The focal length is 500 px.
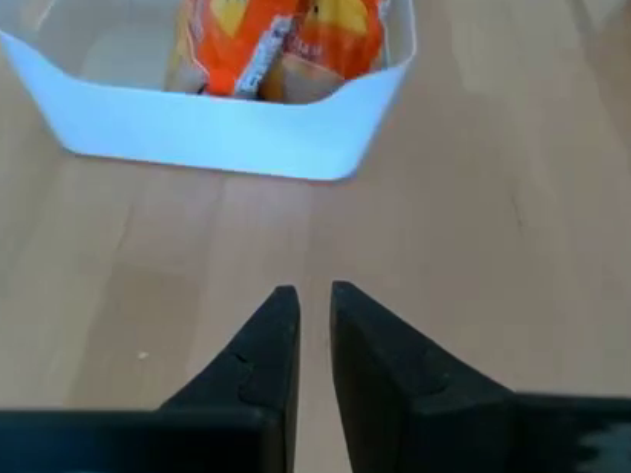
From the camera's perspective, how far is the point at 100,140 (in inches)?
10.07

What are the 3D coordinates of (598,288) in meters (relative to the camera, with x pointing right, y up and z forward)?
(0.141, -0.026, 0.268)

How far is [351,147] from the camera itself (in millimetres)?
259

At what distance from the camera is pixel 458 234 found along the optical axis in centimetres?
27.5

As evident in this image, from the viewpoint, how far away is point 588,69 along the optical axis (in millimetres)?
370

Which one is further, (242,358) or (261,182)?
(261,182)

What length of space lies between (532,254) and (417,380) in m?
0.229

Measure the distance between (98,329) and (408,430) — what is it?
0.622ft

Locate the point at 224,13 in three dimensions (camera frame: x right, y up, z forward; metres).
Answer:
(-0.043, 0.104, 0.230)

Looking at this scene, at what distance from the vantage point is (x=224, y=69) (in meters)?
0.239

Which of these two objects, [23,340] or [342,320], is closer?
[342,320]

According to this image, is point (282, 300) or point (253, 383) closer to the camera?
point (253, 383)

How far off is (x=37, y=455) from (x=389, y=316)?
0.066 meters

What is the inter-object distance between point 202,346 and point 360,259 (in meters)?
0.090

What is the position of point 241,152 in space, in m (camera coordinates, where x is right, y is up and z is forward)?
(-0.039, 0.044, 0.261)

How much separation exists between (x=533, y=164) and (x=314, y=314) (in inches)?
6.62

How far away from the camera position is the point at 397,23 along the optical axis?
0.258 m

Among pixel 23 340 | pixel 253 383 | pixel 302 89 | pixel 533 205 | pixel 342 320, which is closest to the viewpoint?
pixel 253 383

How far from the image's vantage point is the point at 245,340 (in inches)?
3.09

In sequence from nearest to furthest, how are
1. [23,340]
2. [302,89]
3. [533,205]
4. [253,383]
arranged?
[253,383], [23,340], [302,89], [533,205]

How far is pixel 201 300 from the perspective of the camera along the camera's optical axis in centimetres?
23.3

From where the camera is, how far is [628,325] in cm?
25.9

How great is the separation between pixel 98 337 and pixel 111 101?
0.363ft
